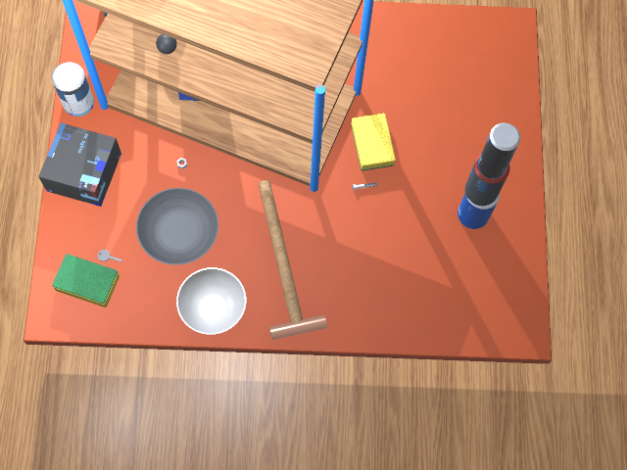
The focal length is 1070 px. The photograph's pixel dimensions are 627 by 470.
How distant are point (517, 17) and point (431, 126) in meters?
0.336

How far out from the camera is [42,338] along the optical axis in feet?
6.901

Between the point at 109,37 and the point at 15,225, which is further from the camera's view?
the point at 15,225

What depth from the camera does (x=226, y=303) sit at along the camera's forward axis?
6.995ft

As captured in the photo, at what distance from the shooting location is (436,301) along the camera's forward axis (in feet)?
7.047

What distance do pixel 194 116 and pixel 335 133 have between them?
0.979 ft

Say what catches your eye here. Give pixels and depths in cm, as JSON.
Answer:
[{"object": "bowl", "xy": [211, 301], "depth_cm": 213.3}, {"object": "can", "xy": [72, 89], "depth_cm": 215.6}]

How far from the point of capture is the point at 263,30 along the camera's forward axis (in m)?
1.847

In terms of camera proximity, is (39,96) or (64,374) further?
(39,96)

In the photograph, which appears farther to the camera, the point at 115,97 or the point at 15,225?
the point at 15,225

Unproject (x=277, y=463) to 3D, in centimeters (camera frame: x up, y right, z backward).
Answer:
(-57.6, -9.0, -270.5)

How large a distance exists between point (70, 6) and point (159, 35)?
22.8 cm

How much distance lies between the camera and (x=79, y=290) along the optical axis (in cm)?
210.3

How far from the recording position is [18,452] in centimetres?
269.9

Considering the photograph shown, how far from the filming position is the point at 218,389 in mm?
2765

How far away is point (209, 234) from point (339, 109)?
0.388 metres

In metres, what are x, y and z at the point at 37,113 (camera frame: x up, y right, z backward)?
(0.343, -0.775, -3.019)

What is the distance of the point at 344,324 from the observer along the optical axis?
212.7cm
